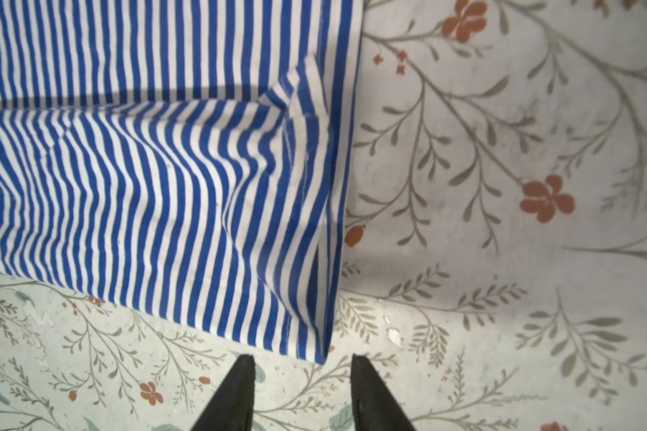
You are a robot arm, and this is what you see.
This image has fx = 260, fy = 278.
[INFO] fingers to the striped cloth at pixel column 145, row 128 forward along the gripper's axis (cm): 8.0
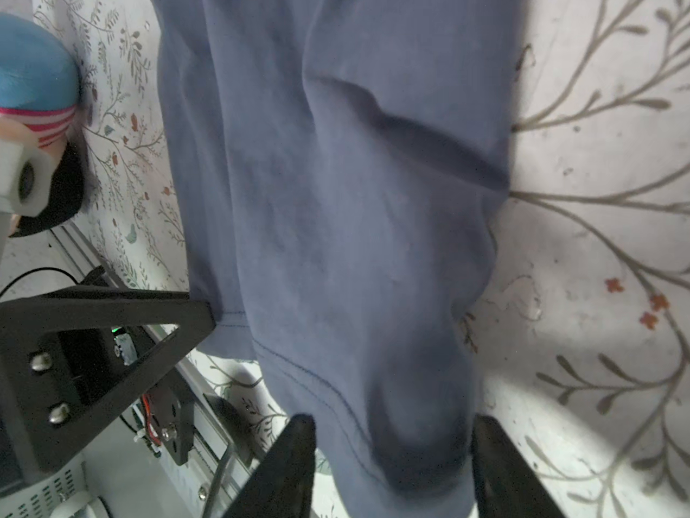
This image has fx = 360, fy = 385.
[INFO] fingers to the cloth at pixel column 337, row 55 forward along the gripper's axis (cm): 6.1
